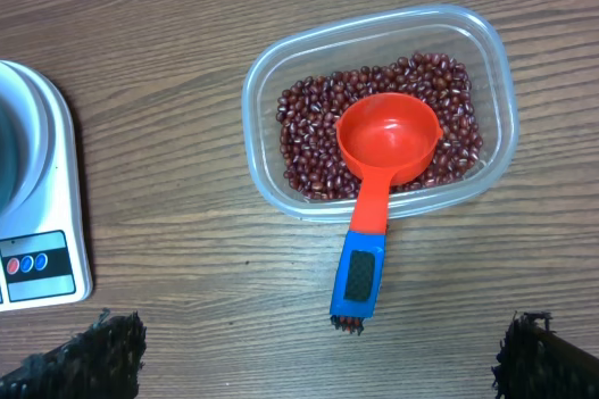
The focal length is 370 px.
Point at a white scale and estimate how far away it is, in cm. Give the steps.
Location: (27, 267)
Edge pixels: (28, 68), (28, 307)
Size in pixels = 307 - 68 = 239 px
Physical size ≈ 20.8 cm
Depth = focal length × physical size / size in pixels = 370 × 20.8 / 239 = 32.2 cm
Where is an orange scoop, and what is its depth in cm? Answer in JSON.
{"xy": [389, 129], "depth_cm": 25.9}
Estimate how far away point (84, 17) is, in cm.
34.2
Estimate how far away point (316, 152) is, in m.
0.265
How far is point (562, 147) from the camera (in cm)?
26.5
